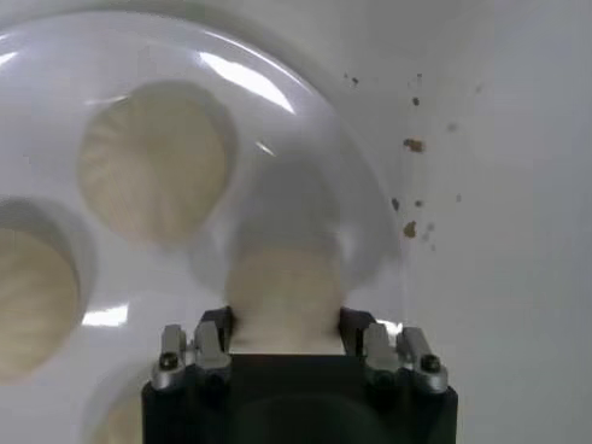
| the plate at pixel x=275, y=133 camera depth (mm) | 233 |
| the point at x=192, y=25 z-depth (mm) | 206 |
| the point at x=57, y=291 depth from viewpoint (mm) | 208 |
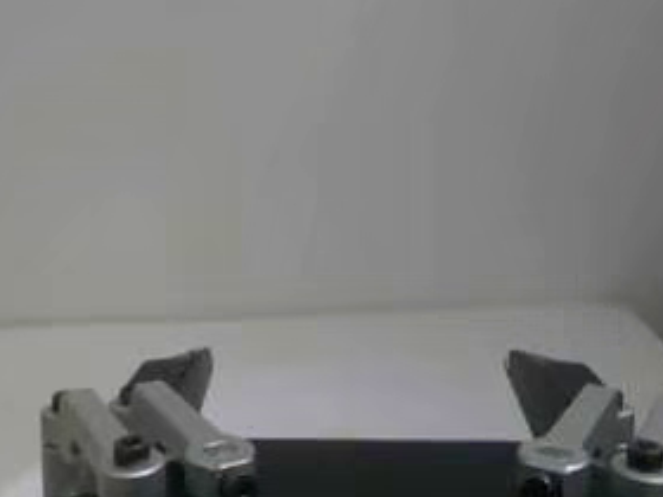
| the point at x=387, y=263 camera depth (mm) | 650 |
| the point at x=150, y=491 z-depth (mm) | 145 |
| the point at x=353, y=353 depth from viewpoint (mm) | 580 |
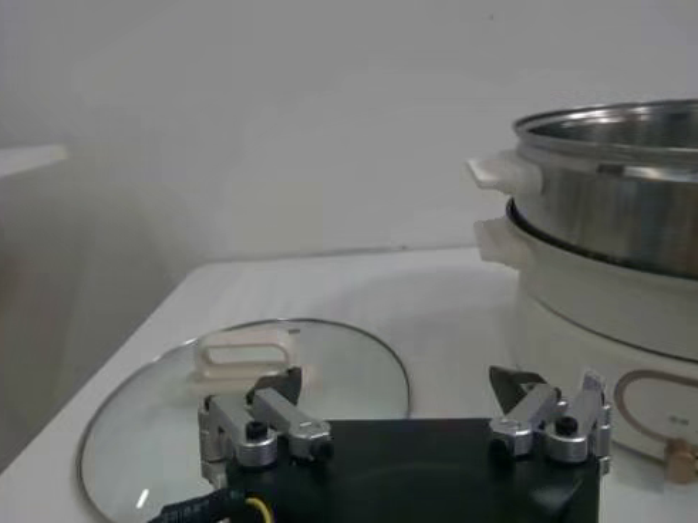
| the cover at pixel x=169, y=429 camera depth (mm) | 408 |
| the point at x=290, y=314 z-depth (mm) | 580 |
| the point at x=282, y=225 depth from viewpoint (mm) | 739 |
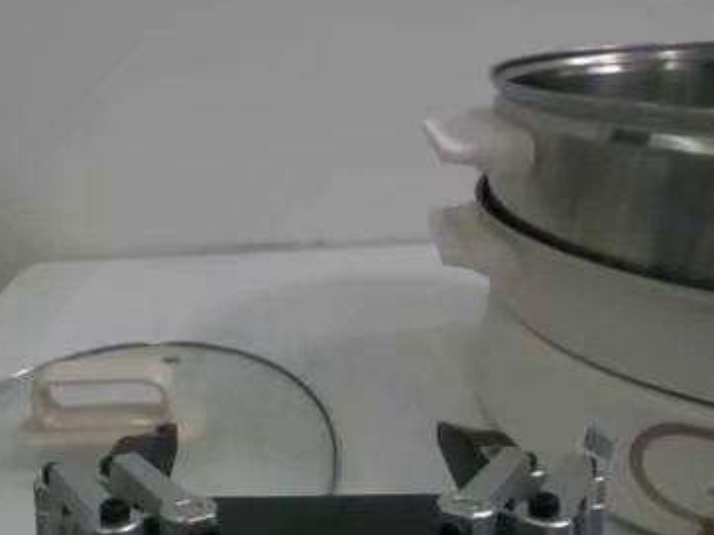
| the shiny steamer at pixel x=713, y=181 camera depth (mm) | 266 |
| the point at x=278, y=297 z-depth (mm) | 615 |
| the point at x=181, y=392 depth from viewpoint (mm) | 465 |
